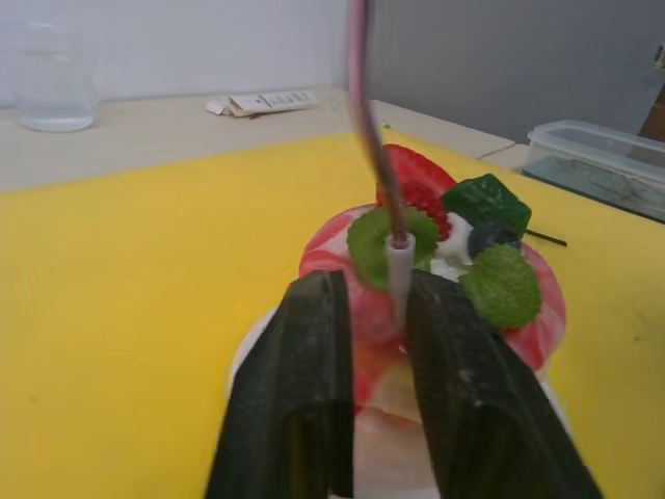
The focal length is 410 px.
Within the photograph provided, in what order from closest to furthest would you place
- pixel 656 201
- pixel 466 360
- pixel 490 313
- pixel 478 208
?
pixel 466 360, pixel 490 313, pixel 478 208, pixel 656 201

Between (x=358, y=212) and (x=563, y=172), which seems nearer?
(x=358, y=212)

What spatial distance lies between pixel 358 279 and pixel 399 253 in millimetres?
18

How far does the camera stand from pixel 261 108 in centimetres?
55.2

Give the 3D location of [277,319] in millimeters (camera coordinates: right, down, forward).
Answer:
(-9, 12, 71)

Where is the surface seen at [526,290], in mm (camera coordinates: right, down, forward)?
(45, 9, 94)

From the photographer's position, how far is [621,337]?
0.706 feet

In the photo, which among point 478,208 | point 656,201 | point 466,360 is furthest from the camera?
point 656,201

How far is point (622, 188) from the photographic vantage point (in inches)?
15.20

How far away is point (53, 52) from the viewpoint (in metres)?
0.391

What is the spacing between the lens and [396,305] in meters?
0.095

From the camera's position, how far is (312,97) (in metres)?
0.652

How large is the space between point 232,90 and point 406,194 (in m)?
0.612

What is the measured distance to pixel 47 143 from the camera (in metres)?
0.375

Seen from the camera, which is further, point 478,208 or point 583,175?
point 583,175

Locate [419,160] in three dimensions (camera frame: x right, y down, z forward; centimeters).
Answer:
(3.0, -3.1, 13.7)

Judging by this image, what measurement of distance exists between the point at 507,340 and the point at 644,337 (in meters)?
0.178

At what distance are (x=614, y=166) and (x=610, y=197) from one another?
0.030 m

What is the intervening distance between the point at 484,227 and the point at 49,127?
0.447m

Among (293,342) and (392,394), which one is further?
(392,394)

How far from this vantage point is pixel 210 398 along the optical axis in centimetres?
14.7

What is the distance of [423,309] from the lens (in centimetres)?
8.2

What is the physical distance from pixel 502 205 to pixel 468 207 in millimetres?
10
